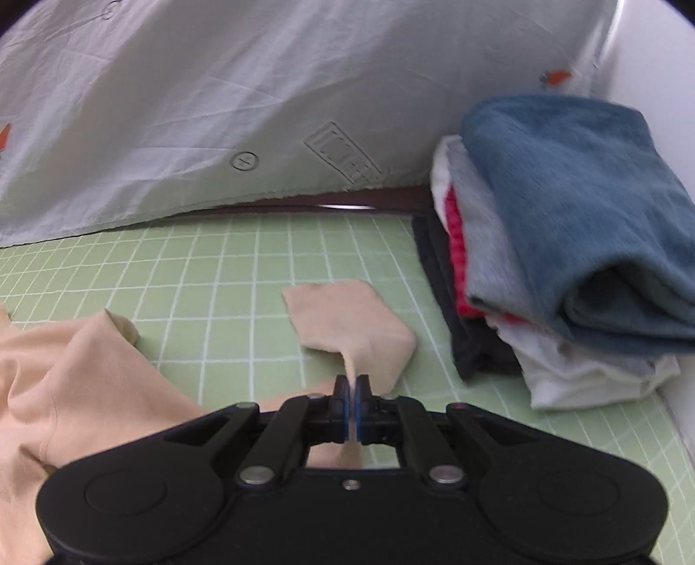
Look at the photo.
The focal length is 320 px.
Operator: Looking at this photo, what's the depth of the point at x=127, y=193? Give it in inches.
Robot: About 12.4 in.
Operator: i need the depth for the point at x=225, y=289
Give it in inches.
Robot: About 11.5 in.
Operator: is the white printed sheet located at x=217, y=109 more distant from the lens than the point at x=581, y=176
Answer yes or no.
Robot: Yes.
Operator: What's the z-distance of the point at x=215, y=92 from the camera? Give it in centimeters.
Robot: About 26.9 cm.
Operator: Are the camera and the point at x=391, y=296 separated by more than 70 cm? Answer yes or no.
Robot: No.
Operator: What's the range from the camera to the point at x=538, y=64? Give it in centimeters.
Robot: About 29.0 cm.
